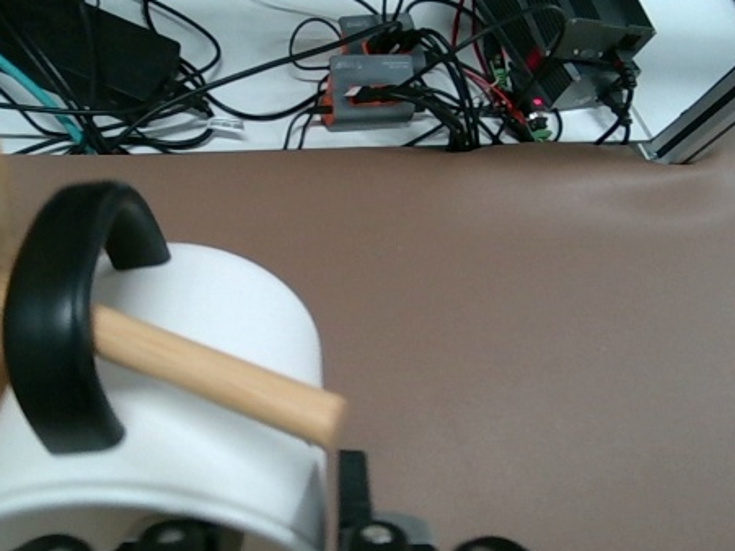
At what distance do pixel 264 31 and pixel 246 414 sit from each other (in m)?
0.611

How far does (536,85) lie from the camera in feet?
2.390

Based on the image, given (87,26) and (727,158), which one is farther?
(727,158)

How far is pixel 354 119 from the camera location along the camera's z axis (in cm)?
62.0

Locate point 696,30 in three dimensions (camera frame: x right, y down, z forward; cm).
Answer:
(50.9, -38.1, 100.2)

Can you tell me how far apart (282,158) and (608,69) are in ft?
1.357

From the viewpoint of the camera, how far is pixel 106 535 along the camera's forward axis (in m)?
0.146

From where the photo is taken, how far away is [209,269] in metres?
0.154

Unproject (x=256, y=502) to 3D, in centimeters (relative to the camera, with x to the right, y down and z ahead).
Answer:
(-2.2, 4.5, 12.5)

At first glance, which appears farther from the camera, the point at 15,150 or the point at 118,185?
the point at 15,150

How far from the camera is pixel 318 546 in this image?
13.4 centimetres

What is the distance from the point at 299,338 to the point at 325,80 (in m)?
0.527

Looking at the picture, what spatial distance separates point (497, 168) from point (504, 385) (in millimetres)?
241

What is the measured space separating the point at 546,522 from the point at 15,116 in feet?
1.755

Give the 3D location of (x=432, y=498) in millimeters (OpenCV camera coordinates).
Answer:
(48, 164, 470)

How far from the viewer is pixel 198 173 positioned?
528 mm

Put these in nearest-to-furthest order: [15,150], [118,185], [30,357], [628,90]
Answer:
[30,357] → [118,185] → [15,150] → [628,90]

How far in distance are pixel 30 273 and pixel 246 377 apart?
0.142ft

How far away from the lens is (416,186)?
61.3 centimetres

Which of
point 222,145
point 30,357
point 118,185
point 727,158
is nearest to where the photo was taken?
point 30,357

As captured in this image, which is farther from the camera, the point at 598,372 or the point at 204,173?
the point at 598,372

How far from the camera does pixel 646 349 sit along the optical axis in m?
0.622

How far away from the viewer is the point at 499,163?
0.671 metres
